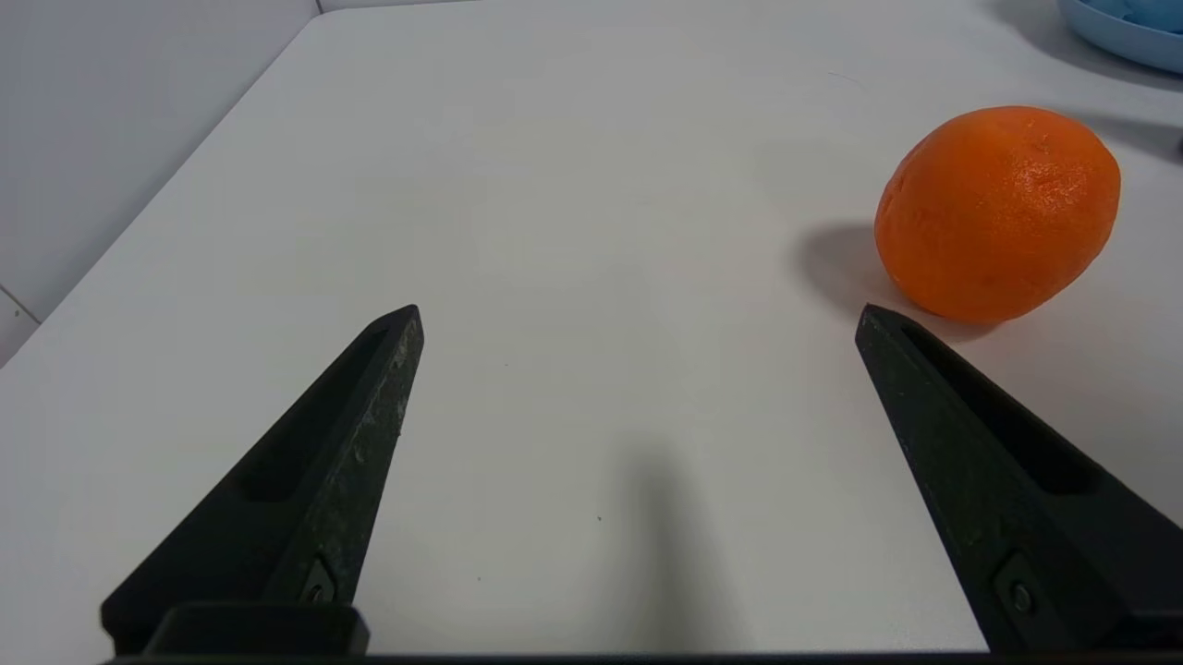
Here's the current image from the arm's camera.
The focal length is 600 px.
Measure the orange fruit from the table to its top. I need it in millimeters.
72 mm.

